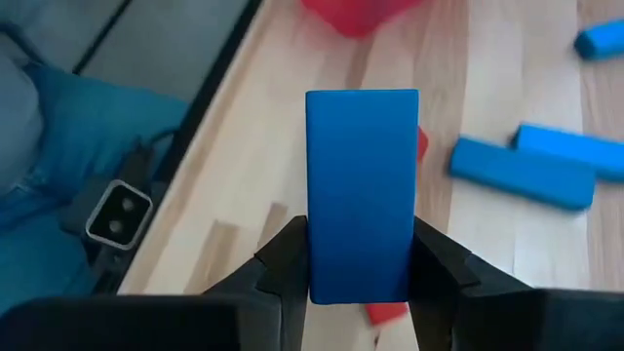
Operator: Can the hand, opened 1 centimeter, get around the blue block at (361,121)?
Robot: no
